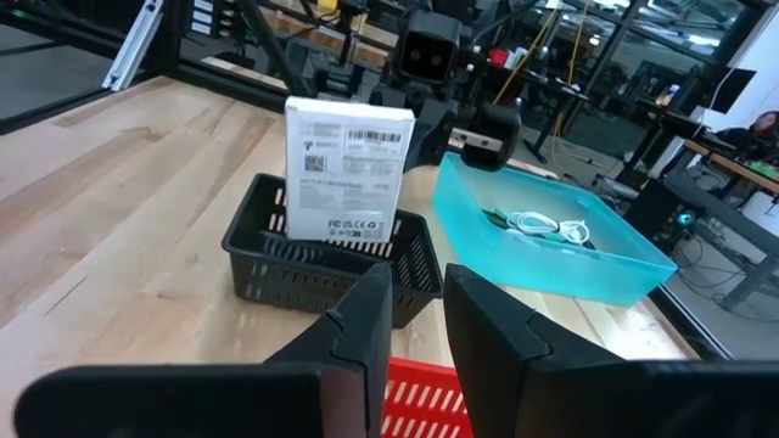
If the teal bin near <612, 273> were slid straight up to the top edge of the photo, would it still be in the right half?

yes

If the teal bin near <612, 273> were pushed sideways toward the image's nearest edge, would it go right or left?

right

